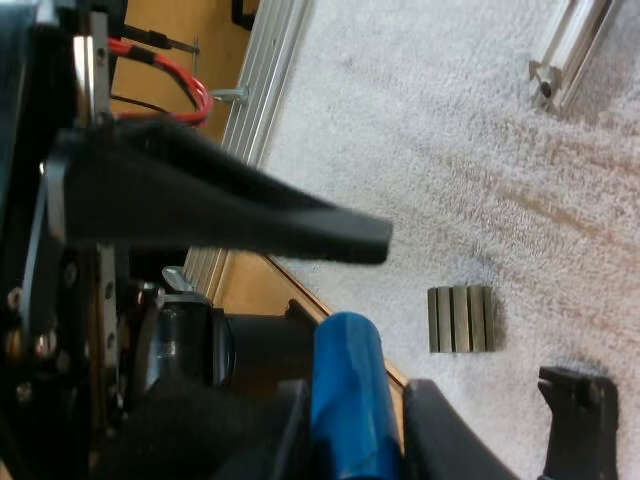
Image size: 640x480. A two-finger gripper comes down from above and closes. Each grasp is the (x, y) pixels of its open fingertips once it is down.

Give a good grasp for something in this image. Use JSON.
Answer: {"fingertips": [[462, 370], [467, 273]]}

